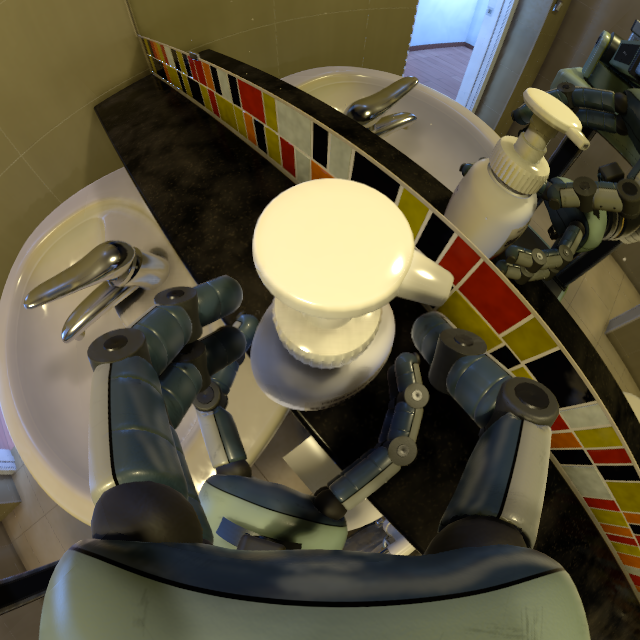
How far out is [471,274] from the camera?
196 millimetres

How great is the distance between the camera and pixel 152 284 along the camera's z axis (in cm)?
41.1

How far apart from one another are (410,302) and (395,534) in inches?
16.10

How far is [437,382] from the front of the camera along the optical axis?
106mm

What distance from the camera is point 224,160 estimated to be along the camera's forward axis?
331 millimetres

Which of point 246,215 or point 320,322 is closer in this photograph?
point 320,322

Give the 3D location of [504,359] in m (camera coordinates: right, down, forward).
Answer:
(0.147, 0.031, 0.216)

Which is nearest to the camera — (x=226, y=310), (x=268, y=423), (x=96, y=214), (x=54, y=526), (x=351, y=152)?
(x=226, y=310)

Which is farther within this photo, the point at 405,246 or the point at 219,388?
the point at 219,388

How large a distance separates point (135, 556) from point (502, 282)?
21.0 cm

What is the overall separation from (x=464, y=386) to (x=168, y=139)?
46.1cm

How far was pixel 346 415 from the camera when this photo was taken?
236mm

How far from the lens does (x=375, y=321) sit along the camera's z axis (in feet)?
0.431

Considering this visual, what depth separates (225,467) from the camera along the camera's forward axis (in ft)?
0.523

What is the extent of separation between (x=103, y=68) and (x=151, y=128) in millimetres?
273

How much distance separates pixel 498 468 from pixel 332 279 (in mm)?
61

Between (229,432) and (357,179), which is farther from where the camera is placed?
(357,179)

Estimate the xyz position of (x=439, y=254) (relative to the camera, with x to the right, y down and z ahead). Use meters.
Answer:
(0.087, -0.048, 0.212)

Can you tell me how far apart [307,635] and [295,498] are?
0.147 m

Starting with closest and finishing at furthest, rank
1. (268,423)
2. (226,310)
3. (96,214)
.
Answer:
1. (226,310)
2. (268,423)
3. (96,214)

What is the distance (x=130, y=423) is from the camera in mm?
48

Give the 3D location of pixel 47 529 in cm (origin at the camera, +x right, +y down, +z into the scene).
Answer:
(-142.9, 109.8, 90.4)

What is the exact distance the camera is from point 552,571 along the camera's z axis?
0.082ft
